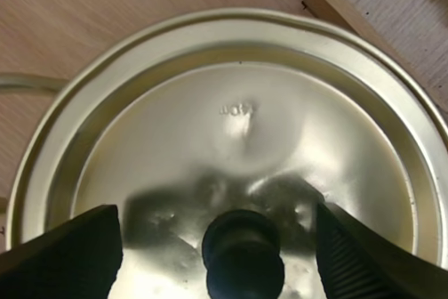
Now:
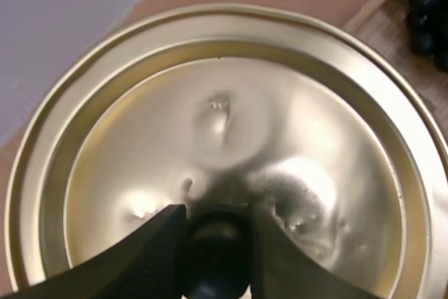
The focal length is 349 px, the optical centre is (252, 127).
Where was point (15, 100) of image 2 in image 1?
out of view
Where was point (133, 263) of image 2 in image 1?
on the gripper
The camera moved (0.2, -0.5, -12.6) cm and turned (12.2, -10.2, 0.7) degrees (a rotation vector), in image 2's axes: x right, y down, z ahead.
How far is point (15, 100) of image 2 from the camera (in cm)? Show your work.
Same point in image 1: out of view, so can't triangulate
Depth by eye ≈ 36.2 cm
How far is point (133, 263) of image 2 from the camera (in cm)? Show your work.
Same point in image 1: it moves with the camera, so can't triangulate
Depth by eye ≈ 7.9 cm
